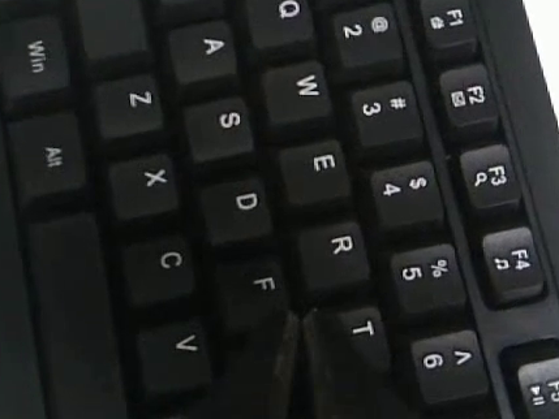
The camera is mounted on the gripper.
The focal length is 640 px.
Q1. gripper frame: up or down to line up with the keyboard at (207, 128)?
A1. It's up.

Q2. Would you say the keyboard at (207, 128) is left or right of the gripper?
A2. Going by the photo, left.

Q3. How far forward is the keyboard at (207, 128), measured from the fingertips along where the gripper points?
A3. The keyboard at (207, 128) is 4.2 cm ahead.

